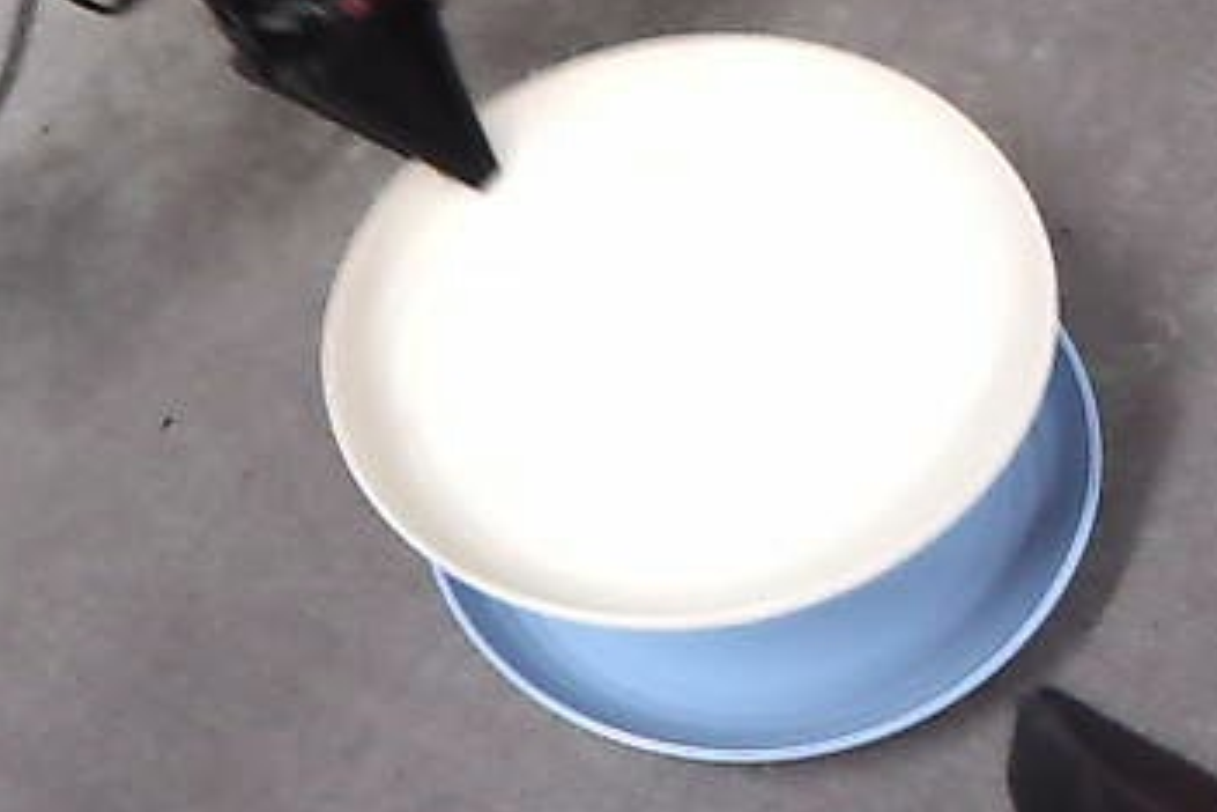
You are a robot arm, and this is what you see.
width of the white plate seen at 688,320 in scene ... 19 centimeters
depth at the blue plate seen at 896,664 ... 44 centimeters
